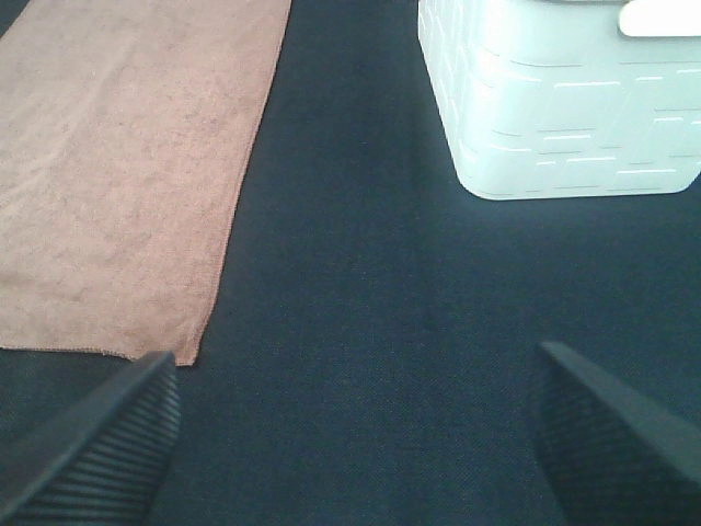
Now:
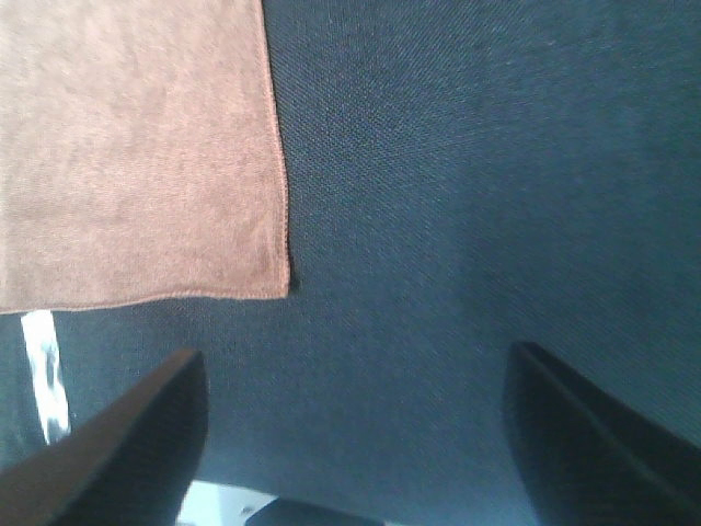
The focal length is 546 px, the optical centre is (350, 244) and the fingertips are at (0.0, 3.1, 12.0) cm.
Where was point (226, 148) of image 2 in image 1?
[180, 275]
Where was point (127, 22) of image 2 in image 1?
[141, 197]
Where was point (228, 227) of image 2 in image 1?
[162, 319]
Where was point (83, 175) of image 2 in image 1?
[62, 267]
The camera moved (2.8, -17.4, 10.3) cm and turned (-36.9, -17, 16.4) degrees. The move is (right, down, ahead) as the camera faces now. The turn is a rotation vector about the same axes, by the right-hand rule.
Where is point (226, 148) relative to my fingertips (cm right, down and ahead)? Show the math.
In image 1: (180, 275)
Lens distortion: small
Corrected for the turn = (180, 275) rotated by (36.9, 17, -16.4) degrees = (298, -75)
Shift in y = -75 - 148 = -223 px
Pixels from centre = -75 - 244 = -319 px
Depth = (focal length × move down - pixels from centre × move ahead) / shift = (546 × (-17.4) - (-319) × 10.3) / (-223) = (-9500.4 - (-3285.7)) / (-223) = -6214.7 / (-223) = 27.9 cm
Right of the camera = (x - centre x) × depth / focal length = (226 - 350) × 27.9 / 546 = -6.3 cm
Down from the camera = (y - centre y) × depth / focal length = (148 - 244) × 27.9 / 546 = -4.9 cm
From the fingertips = (right, down, depth) - fingertips = (-6.3, -4.9, 27.9) - (0.0, 3.1, 12.0) = (-6.3, -8.0, 15.9) cm
Is that point where the fingertips would close? no
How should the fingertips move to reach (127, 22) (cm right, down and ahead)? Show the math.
In image 1: (141, 197)
Lens distortion: small
Corrected for the turn = (141, 197) rotated by (36.9, 17, -16.4) degrees = (221, -157)
Shift in y = -157 - 22 = -179 px
Pixels from centre = -157 - 244 = -401 px
Depth = (focal length × move down - pixels from centre × move ahead) / shift = (546 × (-17.4) - (-401) × 10.3) / (-179) = (-9500.4 - (-4130.3)) / (-179) = -5370.1 / (-179) = 30.0 cm
Right of the camera ≈ -12.1 cm
Down from the camera ≈ -12.0 cm
From the fingertips = (right, down, depth) - fingertips = (-12.1, -12.0, 30.0) - (0.0, 3.1, 12.0) = (-12.1, -15.1, 18.0) cm
Is that point where the fingertips would close? no
